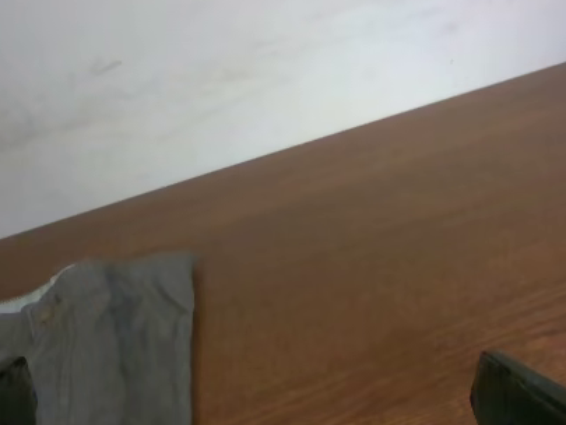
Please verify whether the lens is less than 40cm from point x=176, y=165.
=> No.
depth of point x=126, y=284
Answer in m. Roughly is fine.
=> Looks like 0.38m.
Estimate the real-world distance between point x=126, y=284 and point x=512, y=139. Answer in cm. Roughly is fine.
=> approx 44cm
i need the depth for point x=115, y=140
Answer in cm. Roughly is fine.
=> It's 57cm away.
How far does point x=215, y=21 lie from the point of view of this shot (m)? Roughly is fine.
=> 0.54m or so.
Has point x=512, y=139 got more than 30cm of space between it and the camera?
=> Yes.
